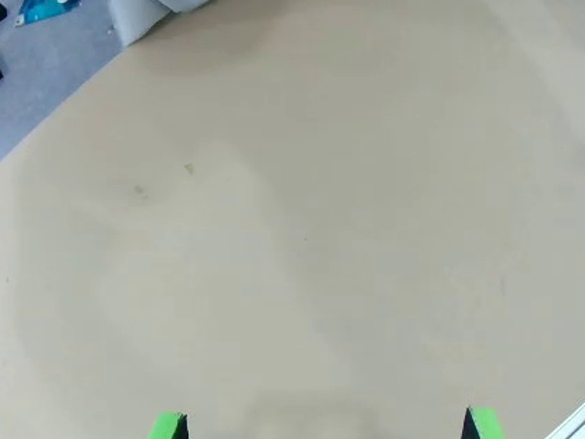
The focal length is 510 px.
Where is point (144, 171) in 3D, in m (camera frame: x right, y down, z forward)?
(-0.149, -0.050, 0.496)

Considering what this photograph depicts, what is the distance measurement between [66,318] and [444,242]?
37.3 cm

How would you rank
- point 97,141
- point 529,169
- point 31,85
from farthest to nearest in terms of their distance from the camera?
point 31,85 > point 97,141 > point 529,169

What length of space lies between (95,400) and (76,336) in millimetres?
68

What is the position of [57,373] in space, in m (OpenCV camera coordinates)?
(-0.237, 0.156, 0.458)

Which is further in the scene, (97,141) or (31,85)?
(31,85)

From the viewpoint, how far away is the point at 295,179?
463 millimetres

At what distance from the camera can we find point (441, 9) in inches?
19.03

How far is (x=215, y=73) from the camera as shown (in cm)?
51.0

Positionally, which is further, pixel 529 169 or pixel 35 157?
pixel 35 157

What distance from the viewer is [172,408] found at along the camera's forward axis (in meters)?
0.428

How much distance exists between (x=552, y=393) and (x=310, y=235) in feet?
0.835

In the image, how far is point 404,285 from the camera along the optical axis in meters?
0.421

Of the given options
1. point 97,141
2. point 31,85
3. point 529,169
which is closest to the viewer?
point 529,169

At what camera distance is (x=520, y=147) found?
0.432 meters

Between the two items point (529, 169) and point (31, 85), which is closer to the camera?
point (529, 169)

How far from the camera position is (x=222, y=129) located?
0.491 m

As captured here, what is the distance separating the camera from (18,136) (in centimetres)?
165.2

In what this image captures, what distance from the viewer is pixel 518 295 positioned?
400 mm

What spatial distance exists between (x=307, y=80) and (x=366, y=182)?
0.121 meters

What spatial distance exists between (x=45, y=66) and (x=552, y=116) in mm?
1813

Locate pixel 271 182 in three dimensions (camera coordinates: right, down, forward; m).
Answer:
(-0.019, -0.034, 0.467)

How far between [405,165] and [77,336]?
357mm
